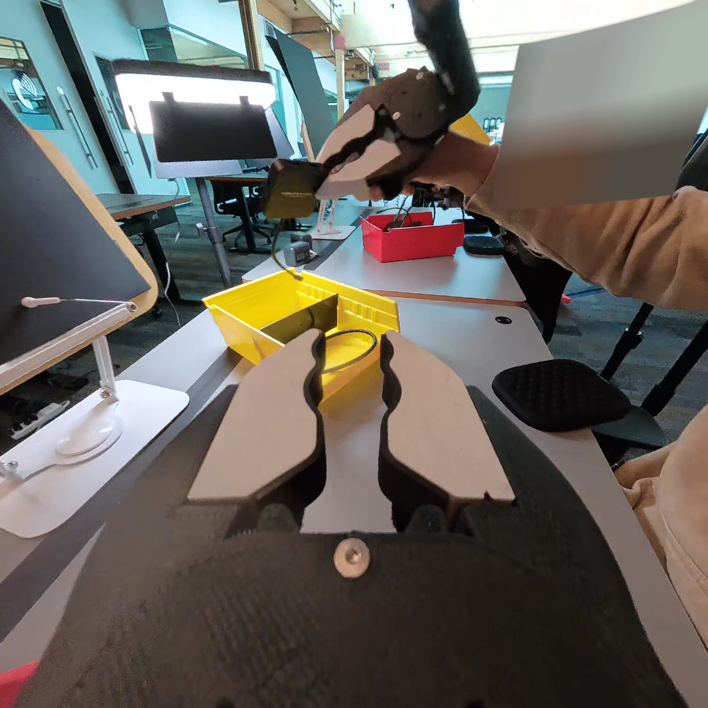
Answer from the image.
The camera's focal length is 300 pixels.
the yellow bin @ <245, 306> depth (millimetres): 600
est. distance the grey table @ <460, 345> to the black padded armrest @ <560, 395> (millimetres): 191
pixel <707, 568> camera distance (millimetres): 253
